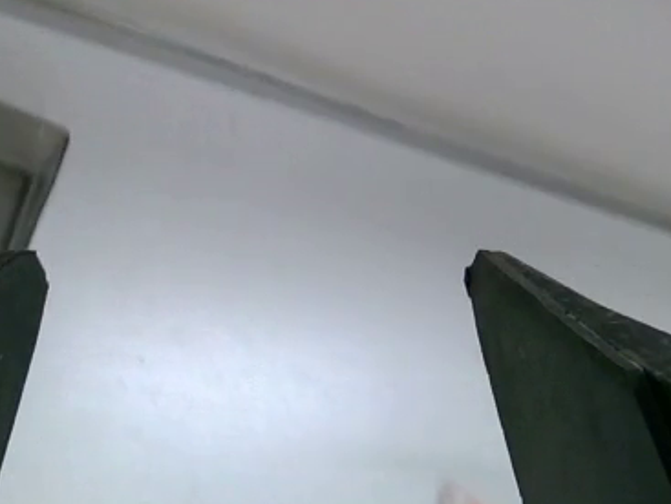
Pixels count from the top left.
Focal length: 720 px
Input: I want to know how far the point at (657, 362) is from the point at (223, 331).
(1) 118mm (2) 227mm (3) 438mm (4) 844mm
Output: 3
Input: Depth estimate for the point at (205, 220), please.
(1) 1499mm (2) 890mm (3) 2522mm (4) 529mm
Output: 4
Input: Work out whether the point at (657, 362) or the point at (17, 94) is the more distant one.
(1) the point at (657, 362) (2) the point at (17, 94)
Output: 2
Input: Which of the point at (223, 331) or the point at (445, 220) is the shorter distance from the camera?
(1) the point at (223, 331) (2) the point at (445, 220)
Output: 1
